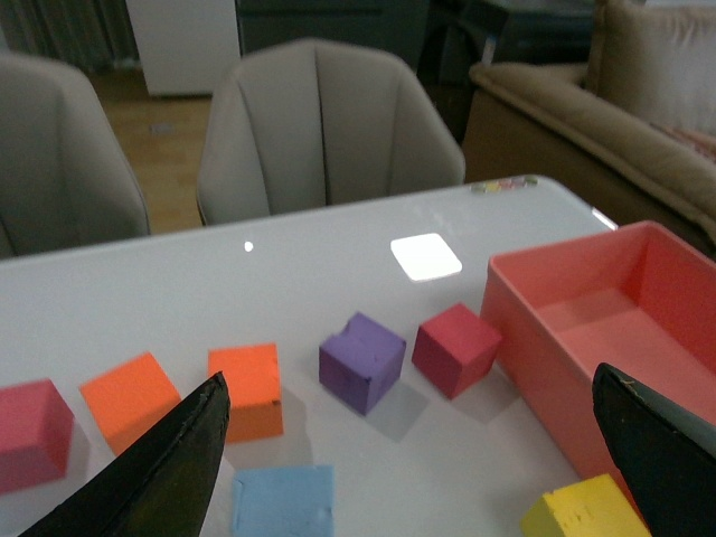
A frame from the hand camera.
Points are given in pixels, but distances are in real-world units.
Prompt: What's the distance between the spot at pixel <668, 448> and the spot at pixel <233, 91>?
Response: approx. 79.3 cm

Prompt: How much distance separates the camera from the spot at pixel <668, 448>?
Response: approx. 7.7 cm

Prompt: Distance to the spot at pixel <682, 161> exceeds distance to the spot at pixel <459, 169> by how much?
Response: approx. 20.2 cm

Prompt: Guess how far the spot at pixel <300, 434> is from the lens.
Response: approx. 41.1 cm

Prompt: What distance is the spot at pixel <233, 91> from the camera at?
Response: approx. 74.4 cm

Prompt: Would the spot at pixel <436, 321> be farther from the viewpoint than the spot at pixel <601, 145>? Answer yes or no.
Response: no

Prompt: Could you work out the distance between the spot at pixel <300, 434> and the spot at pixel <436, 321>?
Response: approx. 17.0 cm

